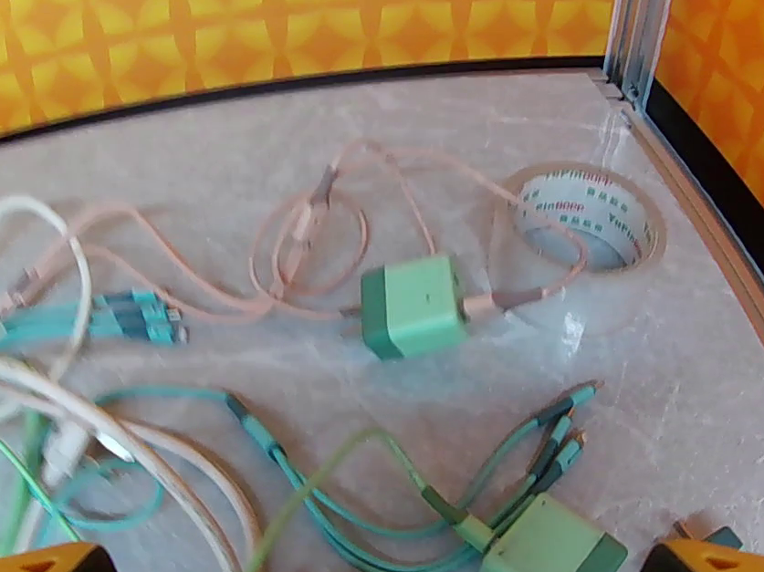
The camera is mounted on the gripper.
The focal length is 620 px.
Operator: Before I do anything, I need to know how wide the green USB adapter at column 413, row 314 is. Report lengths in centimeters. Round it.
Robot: I'd put it at 5 centimeters.
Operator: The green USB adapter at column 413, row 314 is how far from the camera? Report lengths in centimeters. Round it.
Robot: The depth is 27 centimeters.
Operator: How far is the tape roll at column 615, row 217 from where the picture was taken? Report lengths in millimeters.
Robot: Looks like 326 millimeters.
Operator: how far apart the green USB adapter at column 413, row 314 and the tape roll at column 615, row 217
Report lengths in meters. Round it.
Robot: Roughly 0.14 meters.
